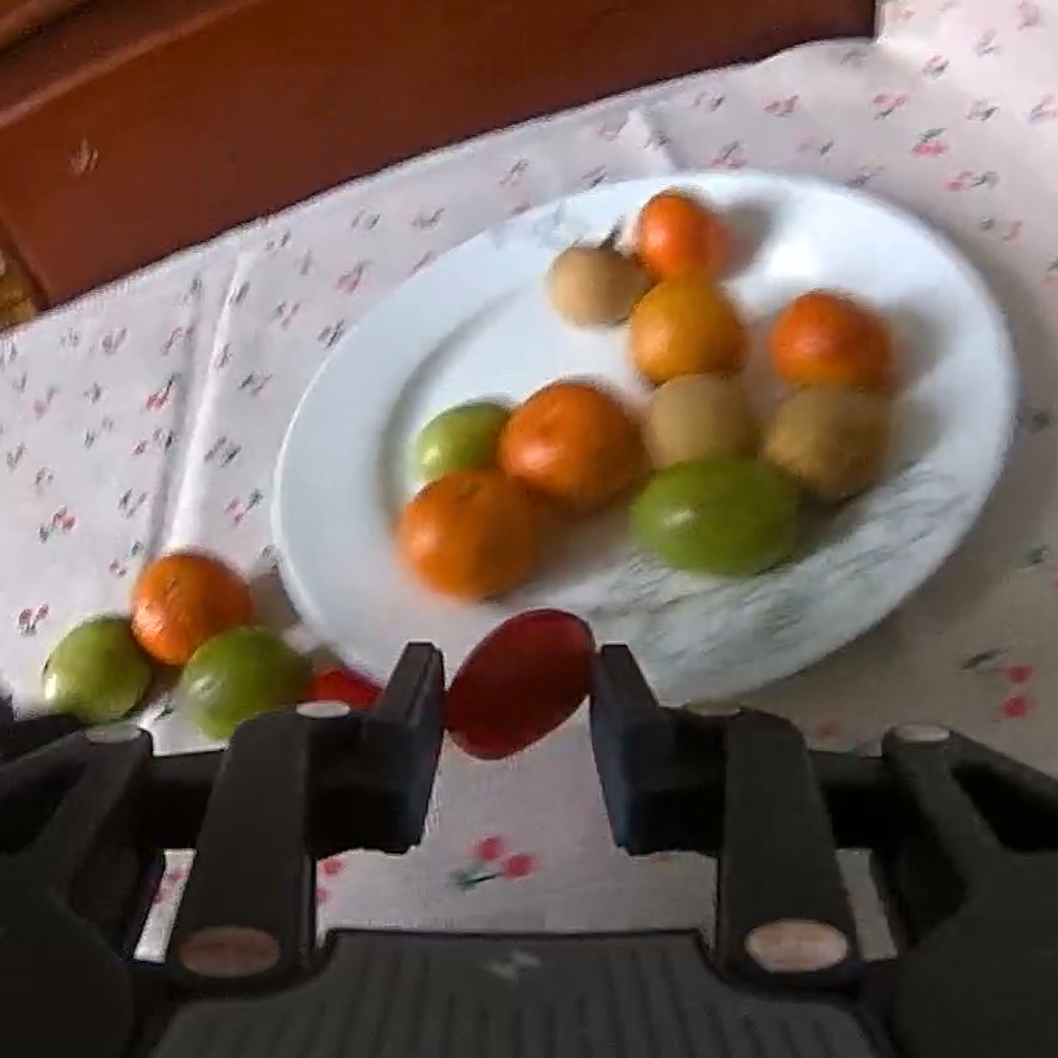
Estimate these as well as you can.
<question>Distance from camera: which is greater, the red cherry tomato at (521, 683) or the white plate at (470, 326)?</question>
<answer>The white plate, I'd say.</answer>
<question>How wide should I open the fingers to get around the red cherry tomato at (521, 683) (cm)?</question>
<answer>Approximately 2cm.</answer>
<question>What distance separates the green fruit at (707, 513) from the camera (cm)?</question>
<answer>About 20cm from the camera.</answer>
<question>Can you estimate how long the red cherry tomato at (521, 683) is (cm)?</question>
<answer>Approximately 3cm.</answer>
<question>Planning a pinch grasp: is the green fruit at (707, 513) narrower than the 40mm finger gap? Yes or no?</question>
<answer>yes</answer>
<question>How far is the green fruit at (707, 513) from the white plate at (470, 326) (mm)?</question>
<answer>Around 132mm.</answer>
